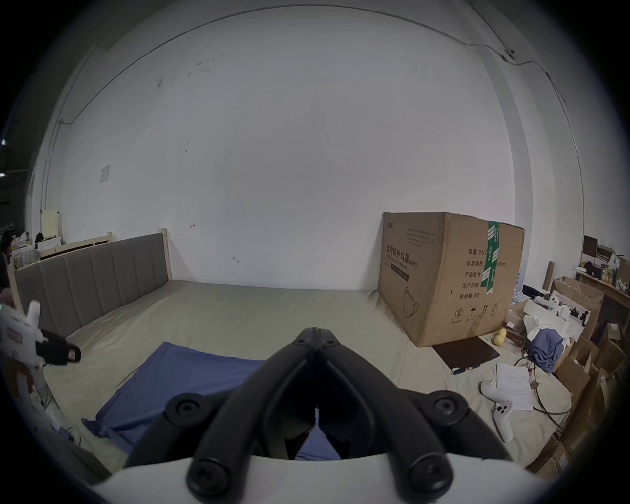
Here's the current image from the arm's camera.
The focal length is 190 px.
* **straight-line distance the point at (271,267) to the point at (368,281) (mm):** 629
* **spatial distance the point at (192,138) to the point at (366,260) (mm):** 1476
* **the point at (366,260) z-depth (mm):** 1141
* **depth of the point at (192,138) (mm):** 974
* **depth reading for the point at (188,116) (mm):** 933
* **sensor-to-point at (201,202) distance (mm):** 1069
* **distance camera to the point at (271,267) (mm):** 1151
